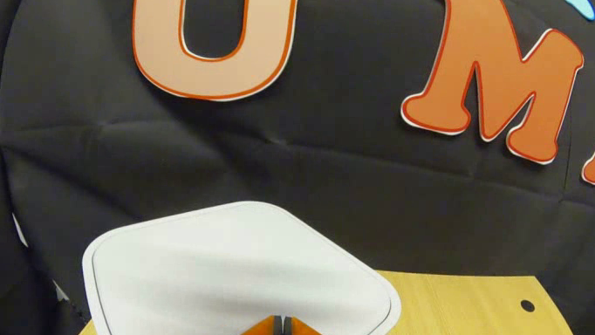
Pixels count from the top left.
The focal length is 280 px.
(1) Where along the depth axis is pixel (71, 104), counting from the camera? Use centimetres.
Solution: 39.4 cm
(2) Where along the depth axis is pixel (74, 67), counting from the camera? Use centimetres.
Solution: 36.7 cm
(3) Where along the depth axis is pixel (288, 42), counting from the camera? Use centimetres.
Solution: 36.1 cm
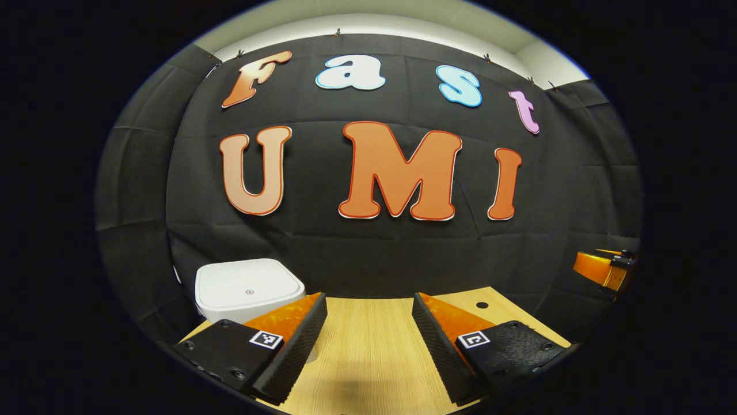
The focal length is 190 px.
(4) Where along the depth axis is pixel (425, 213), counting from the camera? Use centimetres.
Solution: 52.8 cm
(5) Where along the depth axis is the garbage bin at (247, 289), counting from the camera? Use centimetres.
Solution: 24.7 cm
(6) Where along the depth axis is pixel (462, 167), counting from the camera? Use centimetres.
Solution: 50.9 cm
